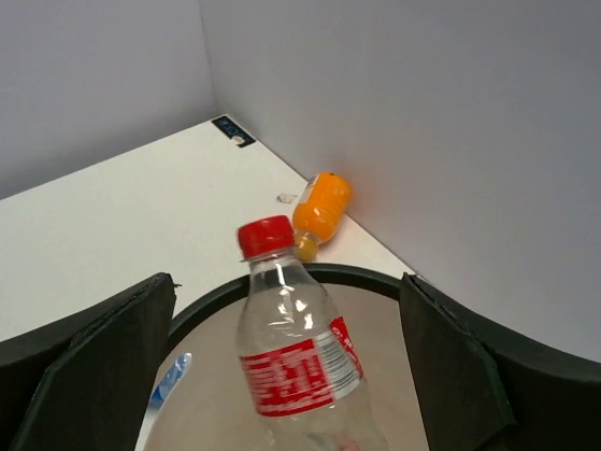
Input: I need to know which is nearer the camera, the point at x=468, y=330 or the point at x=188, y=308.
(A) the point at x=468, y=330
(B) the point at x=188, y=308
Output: A
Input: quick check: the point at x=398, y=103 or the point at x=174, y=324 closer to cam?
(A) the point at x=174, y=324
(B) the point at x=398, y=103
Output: A
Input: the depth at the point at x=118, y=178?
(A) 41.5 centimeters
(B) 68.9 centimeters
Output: B
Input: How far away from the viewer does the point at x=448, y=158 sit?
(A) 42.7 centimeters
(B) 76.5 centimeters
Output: A
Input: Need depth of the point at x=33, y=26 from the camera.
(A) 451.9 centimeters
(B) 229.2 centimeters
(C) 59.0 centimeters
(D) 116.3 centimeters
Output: C
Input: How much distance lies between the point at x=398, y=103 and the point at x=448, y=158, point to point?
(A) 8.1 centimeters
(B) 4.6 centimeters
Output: A
